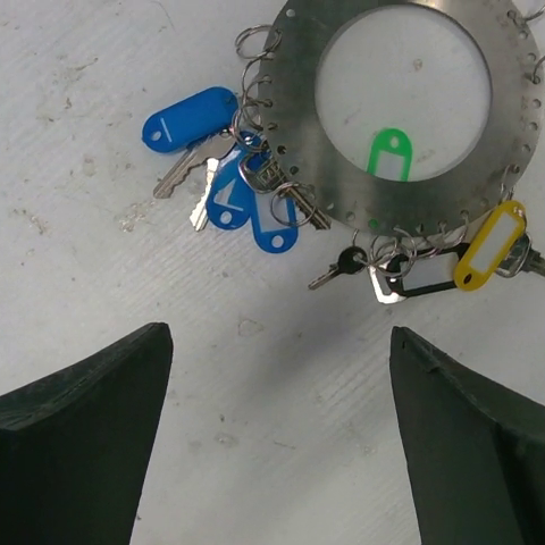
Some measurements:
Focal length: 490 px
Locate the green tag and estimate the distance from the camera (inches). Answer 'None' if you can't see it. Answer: (391, 153), 9.5 inches
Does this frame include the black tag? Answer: yes
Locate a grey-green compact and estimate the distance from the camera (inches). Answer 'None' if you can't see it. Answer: None
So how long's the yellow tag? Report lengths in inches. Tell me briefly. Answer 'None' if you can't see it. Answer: Somewhere around 1.9 inches.
